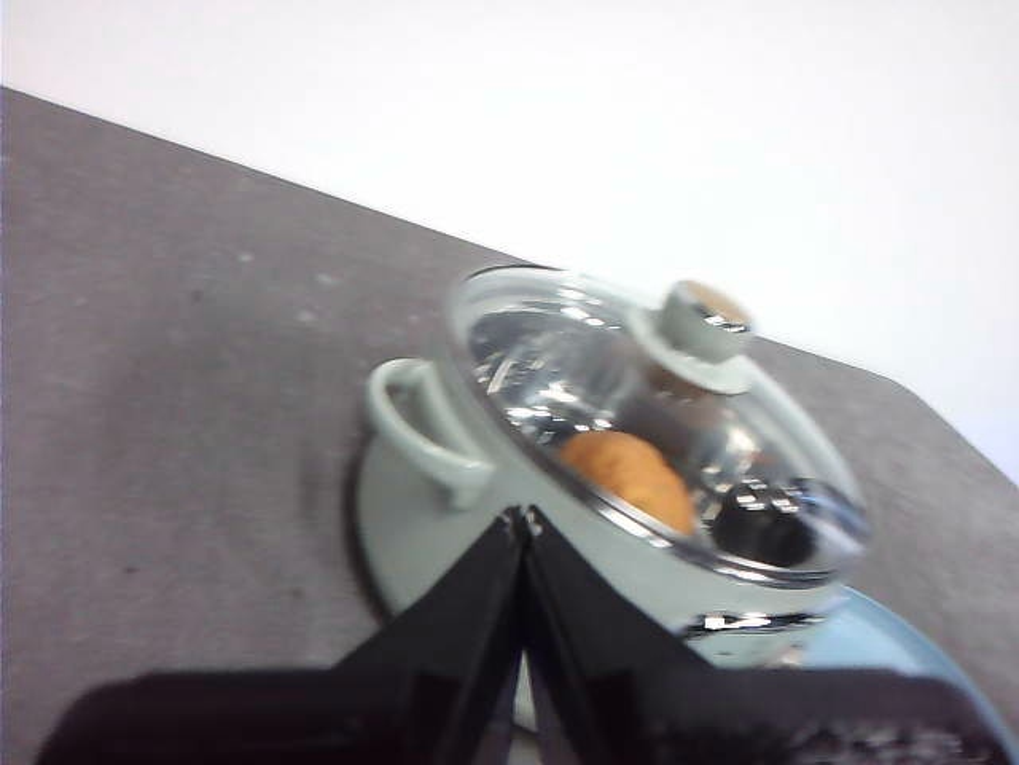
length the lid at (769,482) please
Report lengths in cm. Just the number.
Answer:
22.9
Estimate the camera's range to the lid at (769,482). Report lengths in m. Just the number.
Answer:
0.421
